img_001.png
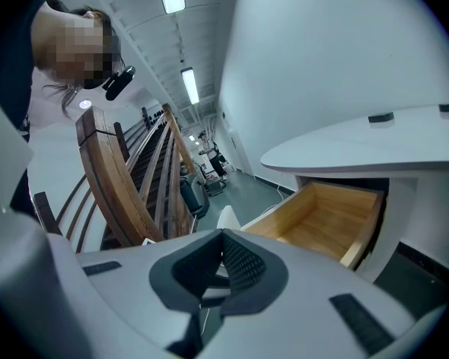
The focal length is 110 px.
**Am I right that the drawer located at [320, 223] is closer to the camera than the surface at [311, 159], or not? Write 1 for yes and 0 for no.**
0

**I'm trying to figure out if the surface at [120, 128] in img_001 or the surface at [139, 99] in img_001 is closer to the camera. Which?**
surface at [120, 128] in img_001

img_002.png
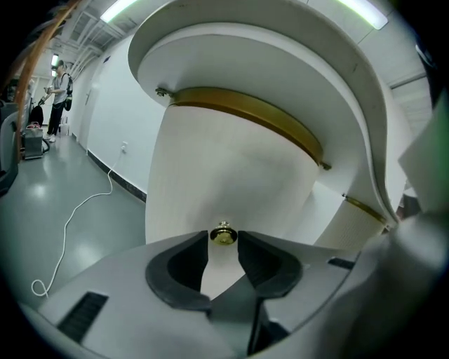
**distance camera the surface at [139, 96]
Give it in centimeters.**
58.4

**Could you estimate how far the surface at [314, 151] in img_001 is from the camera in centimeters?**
19.5

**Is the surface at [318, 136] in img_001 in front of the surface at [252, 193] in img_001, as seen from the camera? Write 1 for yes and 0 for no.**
1

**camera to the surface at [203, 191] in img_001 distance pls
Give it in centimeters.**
219.5

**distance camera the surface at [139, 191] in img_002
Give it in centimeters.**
85.7

